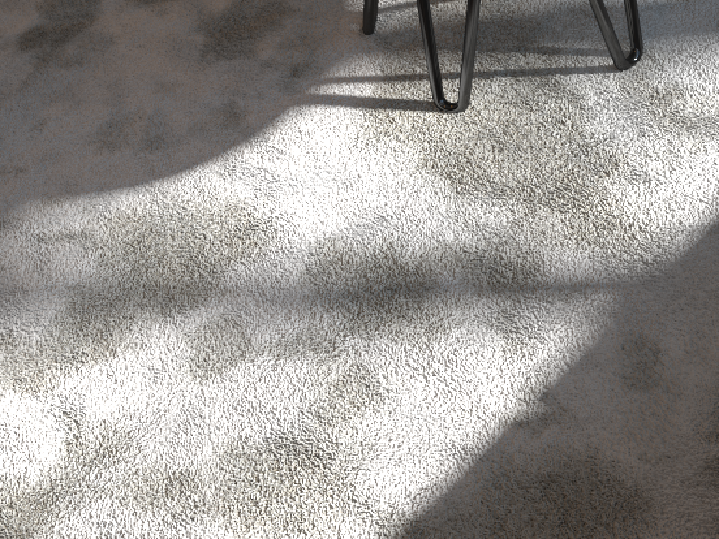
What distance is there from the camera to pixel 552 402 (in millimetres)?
1454

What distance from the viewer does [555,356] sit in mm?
1505

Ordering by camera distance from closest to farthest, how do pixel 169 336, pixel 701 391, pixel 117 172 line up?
pixel 701 391 → pixel 169 336 → pixel 117 172

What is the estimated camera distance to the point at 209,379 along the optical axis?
5.24 ft

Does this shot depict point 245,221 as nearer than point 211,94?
Yes

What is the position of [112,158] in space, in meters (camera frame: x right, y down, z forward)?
(-0.42, -0.19, 1.99)

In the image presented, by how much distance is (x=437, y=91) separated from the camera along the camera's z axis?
1891 millimetres

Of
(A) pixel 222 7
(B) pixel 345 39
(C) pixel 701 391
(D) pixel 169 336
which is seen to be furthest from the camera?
(A) pixel 222 7

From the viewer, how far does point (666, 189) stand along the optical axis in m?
1.68

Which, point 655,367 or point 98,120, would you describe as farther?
point 98,120

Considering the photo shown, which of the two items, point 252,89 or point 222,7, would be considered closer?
point 252,89

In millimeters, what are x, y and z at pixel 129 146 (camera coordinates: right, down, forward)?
(-396, -211, 2009)

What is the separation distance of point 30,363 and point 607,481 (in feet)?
2.80

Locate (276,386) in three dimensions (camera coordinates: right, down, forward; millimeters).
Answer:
(-113, 159, 1564)

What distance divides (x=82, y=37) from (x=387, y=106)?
70 cm

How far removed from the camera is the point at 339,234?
1747mm

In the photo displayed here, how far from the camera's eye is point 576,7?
6.64 ft

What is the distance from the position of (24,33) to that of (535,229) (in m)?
1.21

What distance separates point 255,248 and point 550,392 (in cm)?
54

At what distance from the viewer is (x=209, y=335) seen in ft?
5.43

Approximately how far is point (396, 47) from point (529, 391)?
2.65ft

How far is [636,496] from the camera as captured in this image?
1.34m

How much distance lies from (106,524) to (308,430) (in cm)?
28
